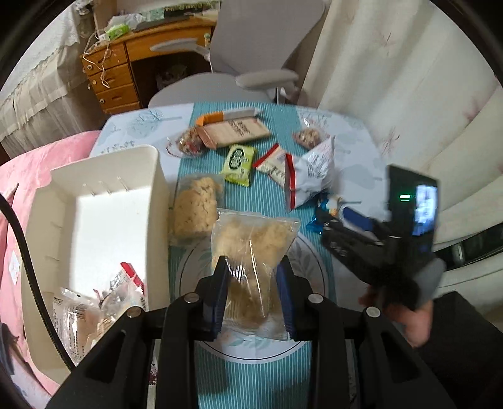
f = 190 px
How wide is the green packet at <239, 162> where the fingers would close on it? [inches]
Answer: 1.7 in
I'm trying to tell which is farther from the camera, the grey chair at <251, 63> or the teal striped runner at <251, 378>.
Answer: the grey chair
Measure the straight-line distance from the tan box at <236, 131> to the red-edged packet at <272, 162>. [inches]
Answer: 3.4 in
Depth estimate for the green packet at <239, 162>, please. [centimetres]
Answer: 29.1 cm
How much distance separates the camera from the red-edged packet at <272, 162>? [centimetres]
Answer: 29.8 cm
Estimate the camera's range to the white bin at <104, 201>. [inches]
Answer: 10.1 in
